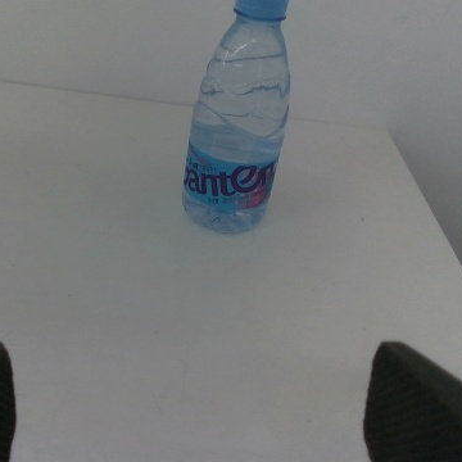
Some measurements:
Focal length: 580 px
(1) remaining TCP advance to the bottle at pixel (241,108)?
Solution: Approximately 11.3in.
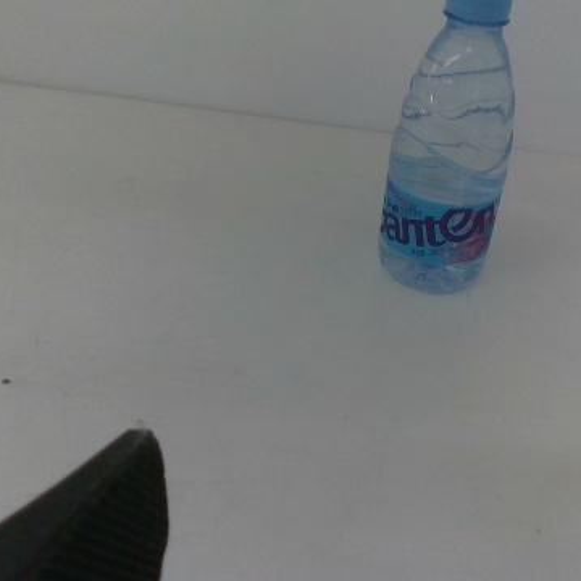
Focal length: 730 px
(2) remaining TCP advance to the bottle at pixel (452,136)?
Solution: Approximately 11.3in.
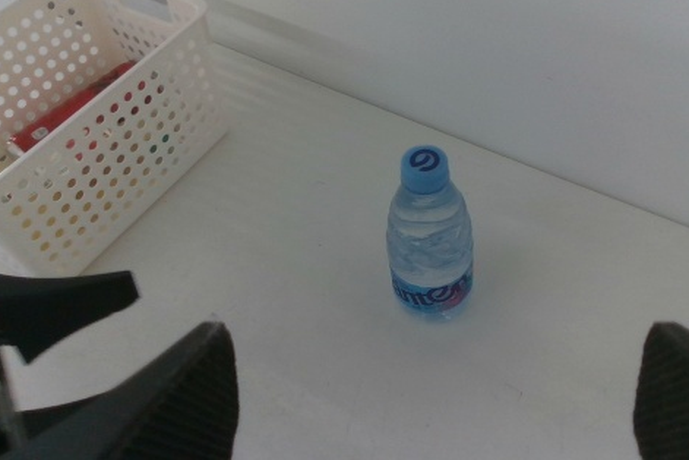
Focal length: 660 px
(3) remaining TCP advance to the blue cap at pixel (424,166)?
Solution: Approximately 12.2in.
